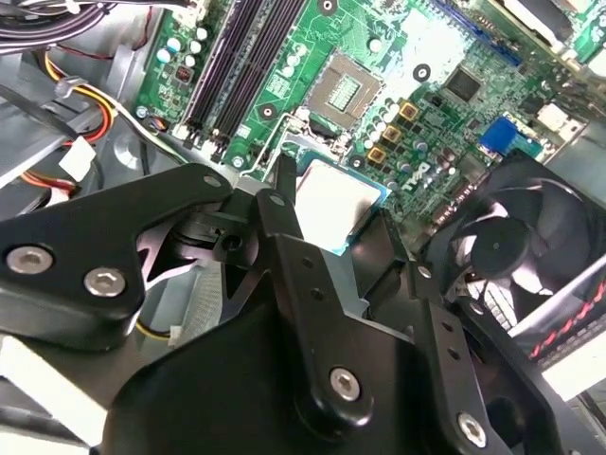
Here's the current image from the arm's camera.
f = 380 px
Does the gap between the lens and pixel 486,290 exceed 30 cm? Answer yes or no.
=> No
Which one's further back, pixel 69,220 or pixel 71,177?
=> pixel 71,177
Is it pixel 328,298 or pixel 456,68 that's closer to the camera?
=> pixel 328,298
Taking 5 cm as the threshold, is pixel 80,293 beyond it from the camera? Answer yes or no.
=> Yes
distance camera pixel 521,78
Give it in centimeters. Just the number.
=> 25.0
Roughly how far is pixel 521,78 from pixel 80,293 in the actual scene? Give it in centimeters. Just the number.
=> 28.6
